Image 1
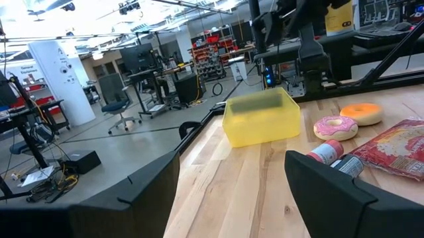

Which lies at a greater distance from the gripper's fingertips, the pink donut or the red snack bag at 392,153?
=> The pink donut.
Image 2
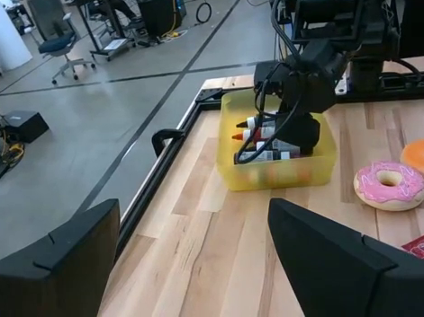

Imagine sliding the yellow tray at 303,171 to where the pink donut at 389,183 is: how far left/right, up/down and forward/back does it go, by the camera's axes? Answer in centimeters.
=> Right: 10.3 cm, down: 1.5 cm and back: 4.5 cm.
